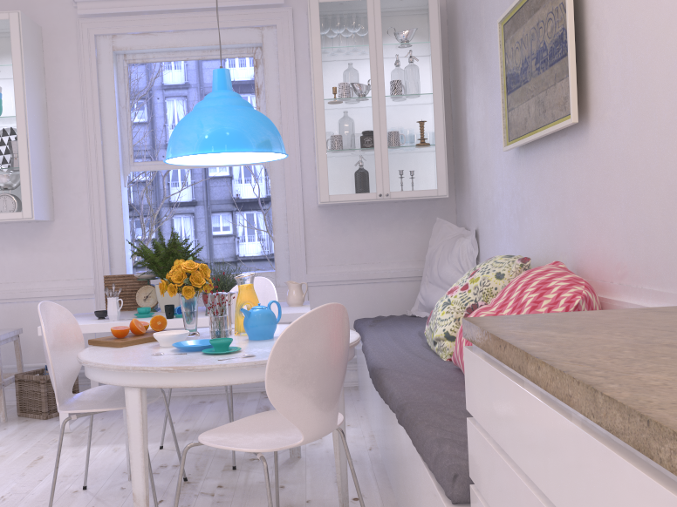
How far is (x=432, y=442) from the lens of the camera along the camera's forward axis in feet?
6.83

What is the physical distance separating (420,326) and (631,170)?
2.16m

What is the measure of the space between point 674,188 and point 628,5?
25.1 inches

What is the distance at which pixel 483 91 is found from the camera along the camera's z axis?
172 inches

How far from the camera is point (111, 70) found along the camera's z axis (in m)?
5.23

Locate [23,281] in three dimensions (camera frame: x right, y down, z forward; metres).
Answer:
(-2.15, 0.19, 5.20)

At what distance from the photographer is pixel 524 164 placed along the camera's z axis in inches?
144

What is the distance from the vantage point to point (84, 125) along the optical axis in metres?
5.17

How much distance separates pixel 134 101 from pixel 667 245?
13.2 feet

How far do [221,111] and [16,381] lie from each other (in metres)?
2.54

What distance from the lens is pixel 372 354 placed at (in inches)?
140

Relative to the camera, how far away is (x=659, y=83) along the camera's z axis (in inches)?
89.4

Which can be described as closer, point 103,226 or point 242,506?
point 242,506

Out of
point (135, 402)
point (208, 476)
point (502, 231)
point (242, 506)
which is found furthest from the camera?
point (502, 231)

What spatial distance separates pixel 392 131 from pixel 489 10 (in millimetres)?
1016

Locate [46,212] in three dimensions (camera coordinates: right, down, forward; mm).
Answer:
(-1932, -269, 5050)

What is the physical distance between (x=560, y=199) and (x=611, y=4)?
84 centimetres

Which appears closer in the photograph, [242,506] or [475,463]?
[475,463]

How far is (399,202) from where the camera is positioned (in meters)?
5.30

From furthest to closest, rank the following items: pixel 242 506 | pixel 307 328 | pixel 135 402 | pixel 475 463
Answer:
pixel 242 506 → pixel 135 402 → pixel 307 328 → pixel 475 463

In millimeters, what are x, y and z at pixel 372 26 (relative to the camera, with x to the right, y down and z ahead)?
(214, -1420, 4867)

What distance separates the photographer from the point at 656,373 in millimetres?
1041

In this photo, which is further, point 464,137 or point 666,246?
point 464,137
